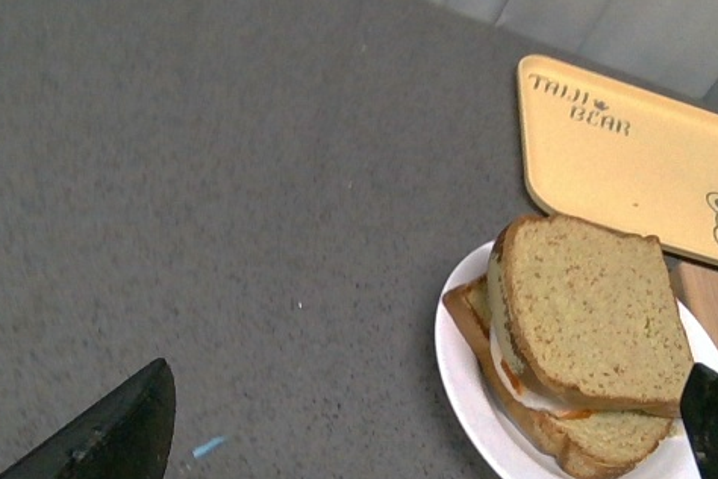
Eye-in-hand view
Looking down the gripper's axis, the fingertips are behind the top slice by 20cm.
